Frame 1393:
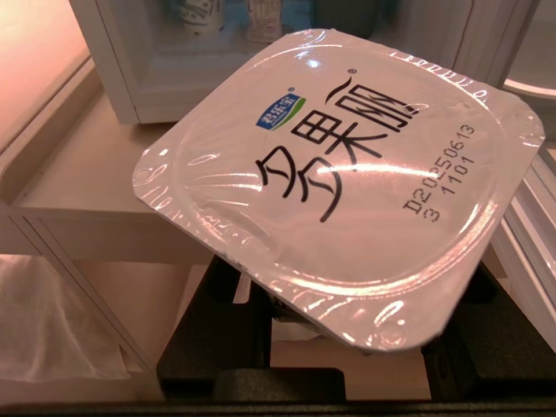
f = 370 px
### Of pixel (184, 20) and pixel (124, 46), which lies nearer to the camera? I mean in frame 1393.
Pixel (124, 46)

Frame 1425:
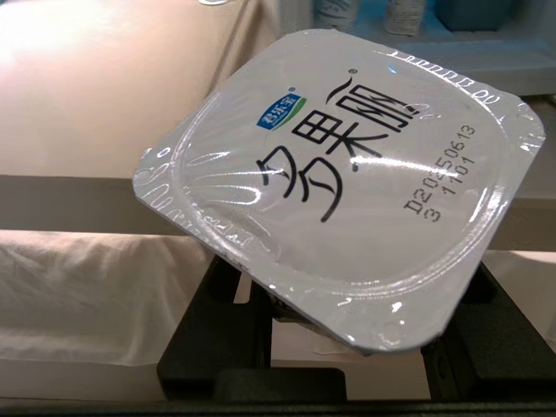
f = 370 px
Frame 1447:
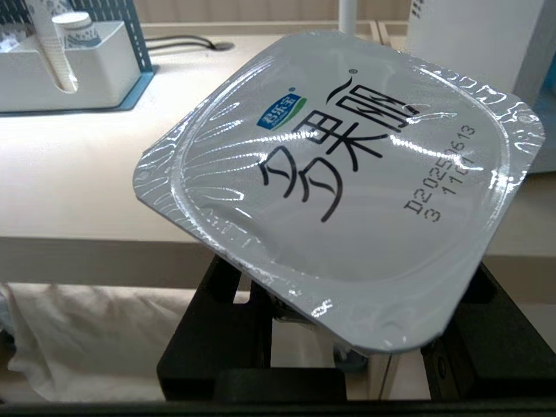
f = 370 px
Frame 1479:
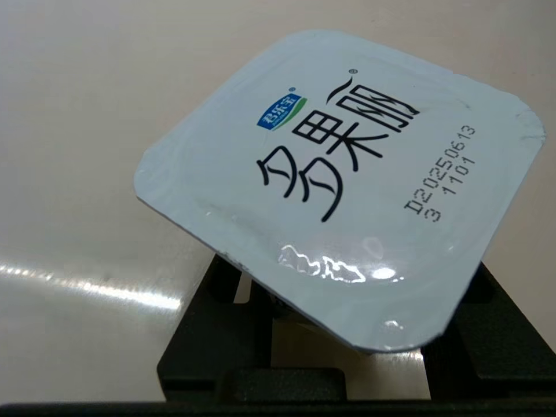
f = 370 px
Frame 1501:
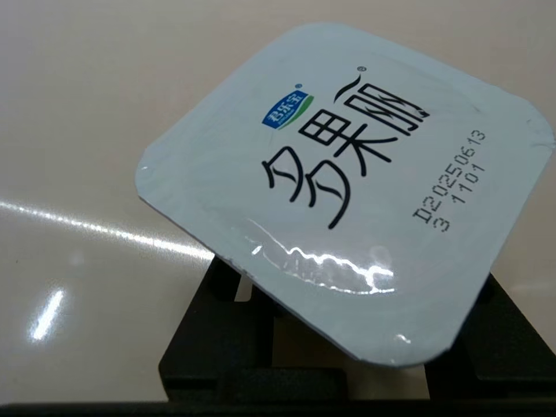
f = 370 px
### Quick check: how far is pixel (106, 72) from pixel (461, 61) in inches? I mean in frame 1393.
13.3 in

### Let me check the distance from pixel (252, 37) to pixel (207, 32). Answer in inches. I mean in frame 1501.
0.7 in

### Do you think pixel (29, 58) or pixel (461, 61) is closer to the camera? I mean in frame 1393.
Pixel (461, 61)

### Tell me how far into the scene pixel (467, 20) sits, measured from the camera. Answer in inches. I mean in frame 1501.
6.1 in

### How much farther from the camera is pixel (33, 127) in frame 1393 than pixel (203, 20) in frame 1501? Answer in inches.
10.0 in

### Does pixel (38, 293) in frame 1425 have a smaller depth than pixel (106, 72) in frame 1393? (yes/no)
No

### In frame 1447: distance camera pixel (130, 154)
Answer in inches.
22.0 in

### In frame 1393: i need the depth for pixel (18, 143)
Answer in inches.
15.3 in

